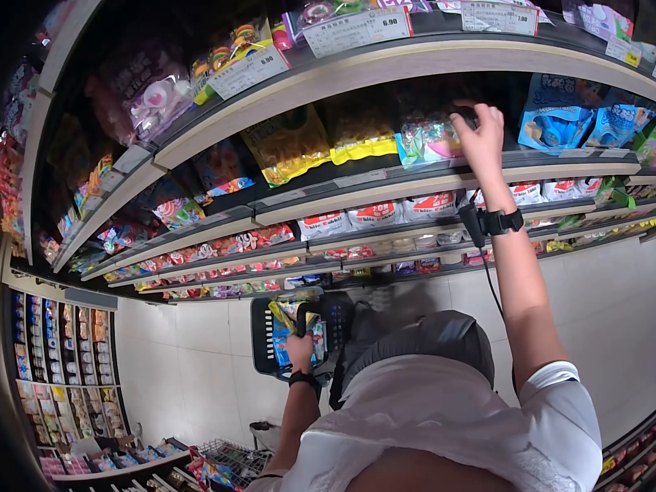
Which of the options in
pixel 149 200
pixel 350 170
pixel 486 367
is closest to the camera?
pixel 486 367

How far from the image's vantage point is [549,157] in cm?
32.3

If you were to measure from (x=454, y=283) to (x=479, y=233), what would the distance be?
3.393 ft

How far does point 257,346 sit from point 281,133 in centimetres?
95.9

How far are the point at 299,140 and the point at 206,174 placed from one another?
253mm

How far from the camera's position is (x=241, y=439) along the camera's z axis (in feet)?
4.78

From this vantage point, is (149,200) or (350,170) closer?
(350,170)

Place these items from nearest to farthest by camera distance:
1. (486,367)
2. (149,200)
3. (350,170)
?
(486,367) → (350,170) → (149,200)

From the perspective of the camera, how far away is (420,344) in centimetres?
40.5

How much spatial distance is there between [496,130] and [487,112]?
3.0 cm

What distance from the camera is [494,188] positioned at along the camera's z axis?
293 millimetres

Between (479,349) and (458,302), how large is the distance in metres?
0.95

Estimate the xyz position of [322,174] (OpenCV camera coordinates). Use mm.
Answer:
(-12, -143, 496)

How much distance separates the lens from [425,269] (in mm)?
1191

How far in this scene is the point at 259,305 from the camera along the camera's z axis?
116.2 cm

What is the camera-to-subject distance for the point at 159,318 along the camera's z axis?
203.0cm

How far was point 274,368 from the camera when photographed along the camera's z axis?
1148 millimetres

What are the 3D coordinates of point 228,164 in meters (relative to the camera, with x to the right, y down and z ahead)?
(-0.231, -0.185, 0.524)

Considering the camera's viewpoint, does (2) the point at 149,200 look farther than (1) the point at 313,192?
Yes

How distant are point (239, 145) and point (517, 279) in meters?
0.62

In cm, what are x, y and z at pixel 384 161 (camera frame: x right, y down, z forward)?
(10.7, -16.3, 46.0)

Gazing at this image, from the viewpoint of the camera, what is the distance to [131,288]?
1480 mm
